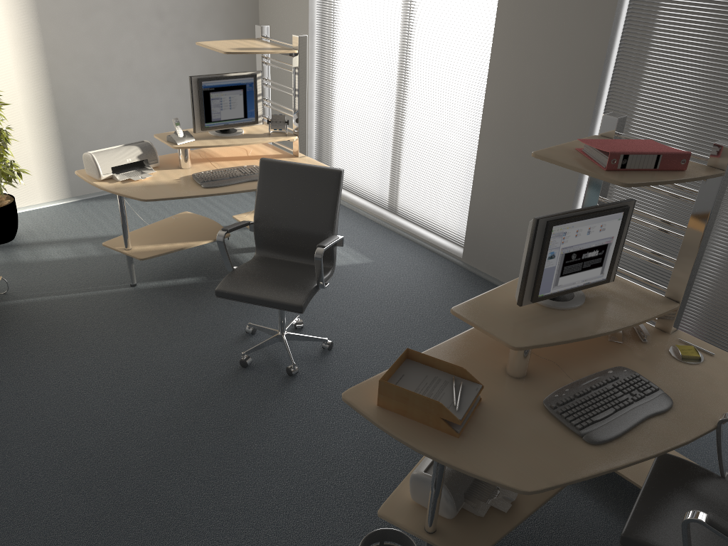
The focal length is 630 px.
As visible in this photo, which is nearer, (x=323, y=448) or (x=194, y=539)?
(x=194, y=539)

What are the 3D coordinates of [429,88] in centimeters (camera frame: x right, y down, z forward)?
(48, -136, 463)

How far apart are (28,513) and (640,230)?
344 cm

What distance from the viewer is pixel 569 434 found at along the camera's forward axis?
7.03 ft

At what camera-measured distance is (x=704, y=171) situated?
2.35 m

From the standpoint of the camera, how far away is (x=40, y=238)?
4838mm

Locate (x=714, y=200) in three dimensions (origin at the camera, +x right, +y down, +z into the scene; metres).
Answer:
(1.35, -0.28, 2.43)

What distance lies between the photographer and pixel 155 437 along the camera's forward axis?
305 cm

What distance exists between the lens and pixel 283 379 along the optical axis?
137 inches

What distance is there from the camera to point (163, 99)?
5680 mm

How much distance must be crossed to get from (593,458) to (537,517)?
829 mm

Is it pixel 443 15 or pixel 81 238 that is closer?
pixel 443 15

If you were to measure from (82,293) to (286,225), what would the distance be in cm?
161

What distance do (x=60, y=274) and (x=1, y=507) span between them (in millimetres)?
2063

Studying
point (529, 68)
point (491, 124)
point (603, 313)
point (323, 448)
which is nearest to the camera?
point (603, 313)

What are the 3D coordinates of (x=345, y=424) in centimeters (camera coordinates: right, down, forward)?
(-9, 77, 320)

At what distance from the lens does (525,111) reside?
399 centimetres

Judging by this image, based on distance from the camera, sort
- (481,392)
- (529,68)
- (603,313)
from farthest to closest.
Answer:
(529,68) → (603,313) → (481,392)

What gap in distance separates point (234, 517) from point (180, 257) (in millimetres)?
2455

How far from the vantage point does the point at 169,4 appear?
5.38 metres

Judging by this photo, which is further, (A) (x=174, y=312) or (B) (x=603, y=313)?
(A) (x=174, y=312)

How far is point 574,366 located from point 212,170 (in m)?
2.71

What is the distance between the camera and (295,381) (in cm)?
347
